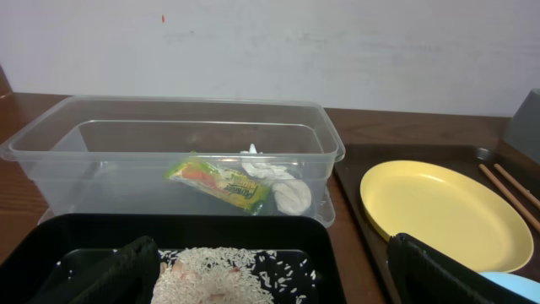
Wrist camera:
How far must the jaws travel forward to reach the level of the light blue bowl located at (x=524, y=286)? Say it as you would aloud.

Three inches.

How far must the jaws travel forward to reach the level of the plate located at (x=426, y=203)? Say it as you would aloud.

Nine inches.

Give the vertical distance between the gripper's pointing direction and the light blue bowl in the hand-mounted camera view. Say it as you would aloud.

Down by five inches.

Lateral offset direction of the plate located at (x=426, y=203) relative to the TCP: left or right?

Right.

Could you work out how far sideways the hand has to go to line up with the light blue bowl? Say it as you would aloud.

Right by eight inches.

